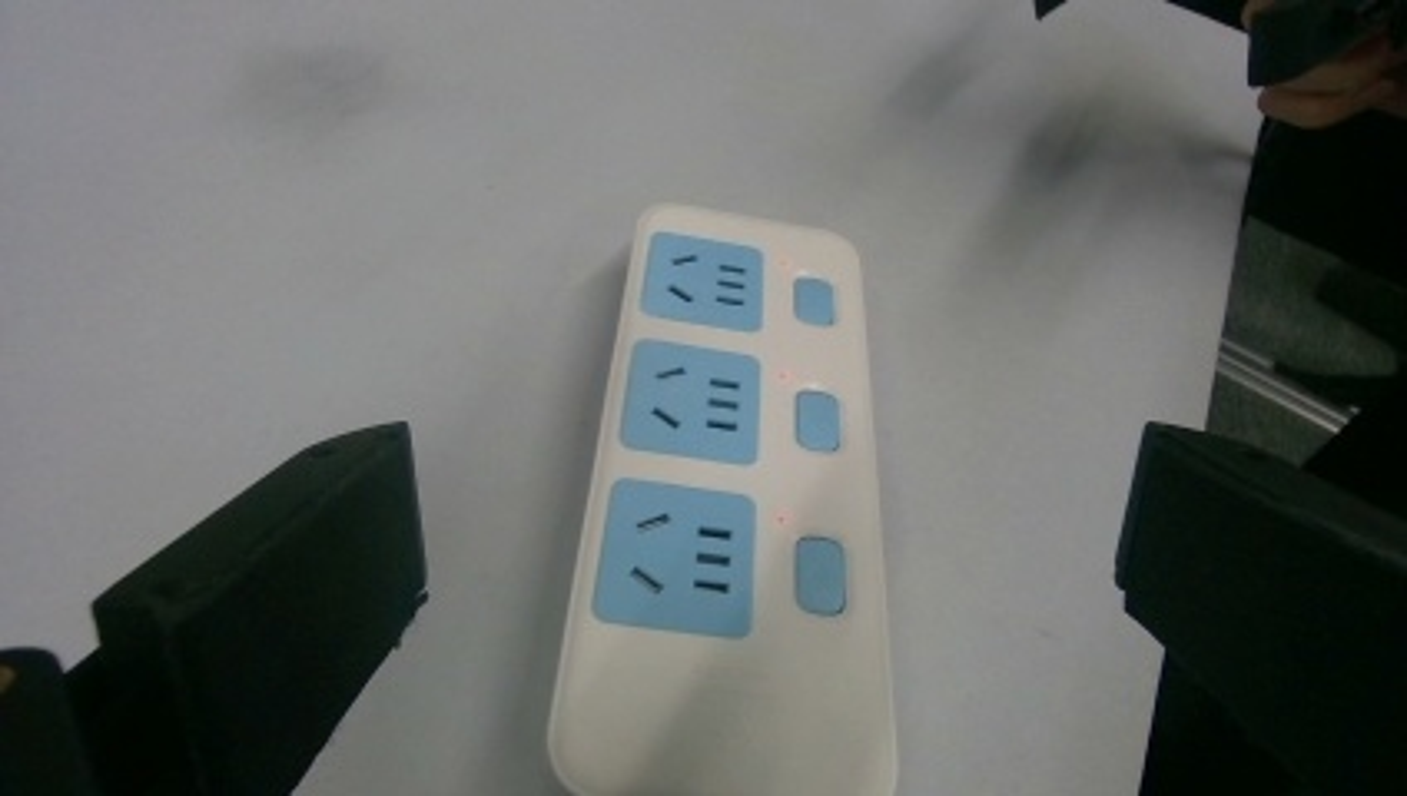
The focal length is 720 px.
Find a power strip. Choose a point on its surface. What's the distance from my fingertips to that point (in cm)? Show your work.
Where the fingertips would meet: at (769, 439), depth ≈ 11.2 cm
Power strip: at (731, 499), depth ≈ 16.6 cm
Forward = object depth - fingertip depth = 16.6 - 11.2 = 5.4 cm
Right of the fingertips ≈ -0.3 cm
Down from the fingertips ≈ 1.7 cm
Straight-line distance = √(forward² + right² + down²) = √(5.4² + (-0.3)² + 1.7²) = 5.7 cm
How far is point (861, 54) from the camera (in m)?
0.345
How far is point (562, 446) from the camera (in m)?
0.200
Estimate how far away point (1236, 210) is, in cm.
32.0
